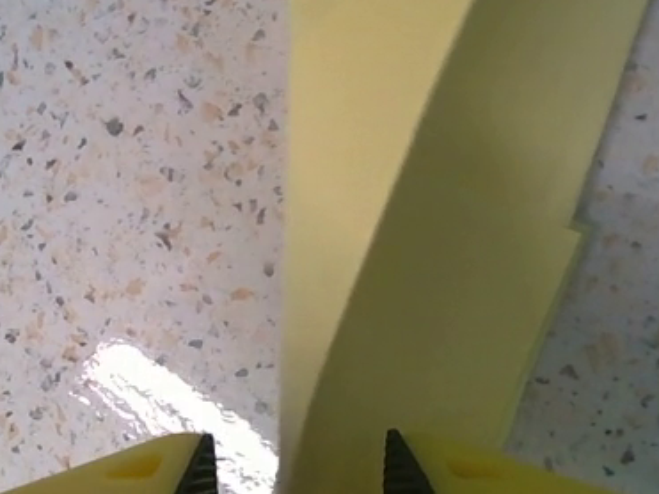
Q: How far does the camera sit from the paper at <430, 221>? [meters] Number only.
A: 0.109
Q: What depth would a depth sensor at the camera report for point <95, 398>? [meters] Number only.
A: 0.129
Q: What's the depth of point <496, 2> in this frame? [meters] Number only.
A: 0.106
